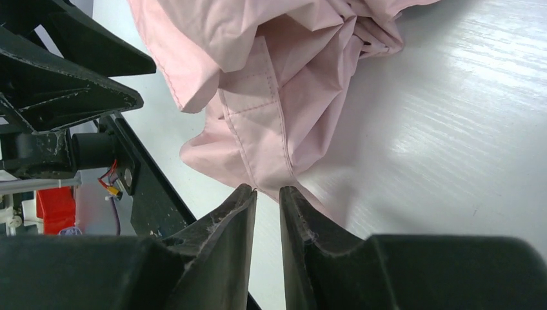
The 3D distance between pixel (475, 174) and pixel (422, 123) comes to 34 millimetres.
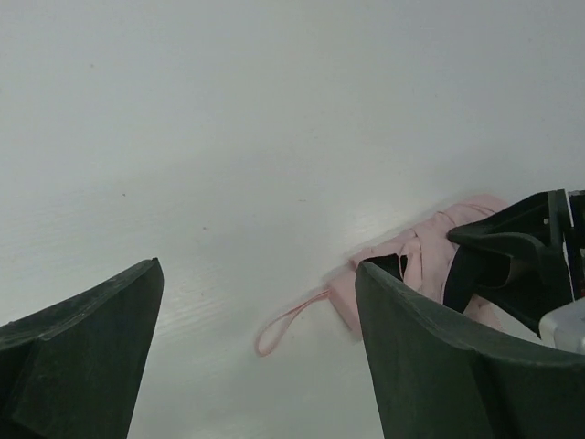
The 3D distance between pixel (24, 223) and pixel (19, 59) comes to 147 millimetres.
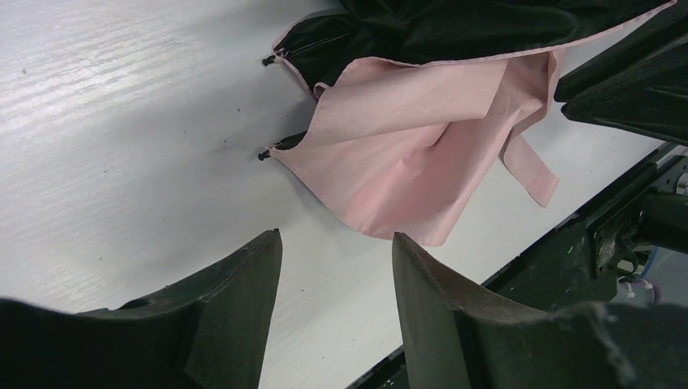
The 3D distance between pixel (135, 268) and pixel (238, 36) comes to 126 millimetres.
